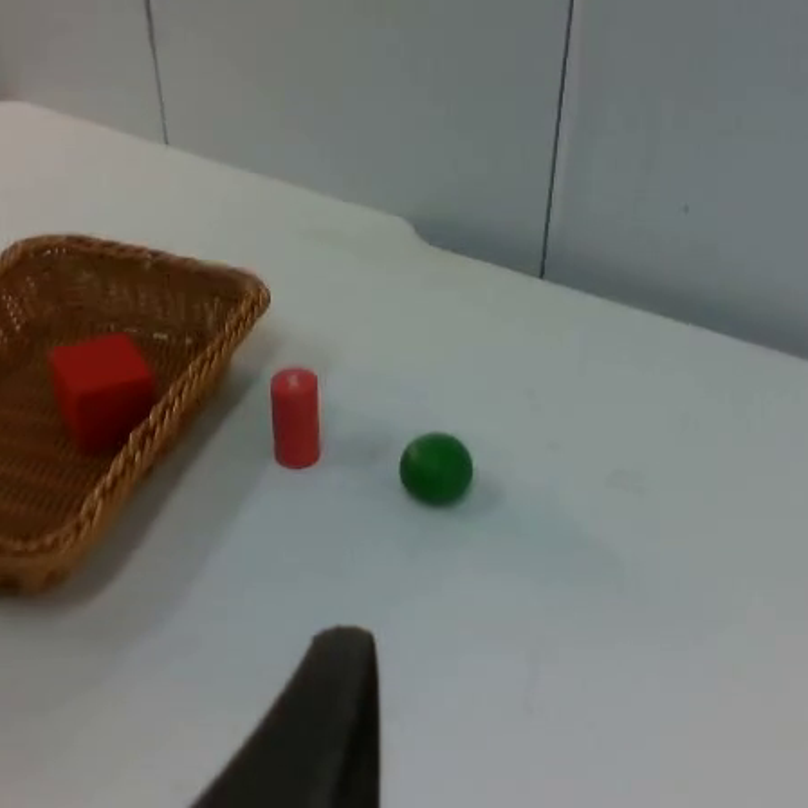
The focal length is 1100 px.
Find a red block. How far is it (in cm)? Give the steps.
Pixel: (101, 379)
Endpoints: (58, 404), (154, 381)
Size in pixels = √((154 − 58)² + (404 − 381)²) = 99 px
Real size ≈ 6.0 cm
Depth = focal length × real size ÷ size in pixels = 1100 × 6.0 ÷ 99 = 66.7 cm
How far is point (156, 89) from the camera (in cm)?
103.7
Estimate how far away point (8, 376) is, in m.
0.75
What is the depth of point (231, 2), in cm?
93.6
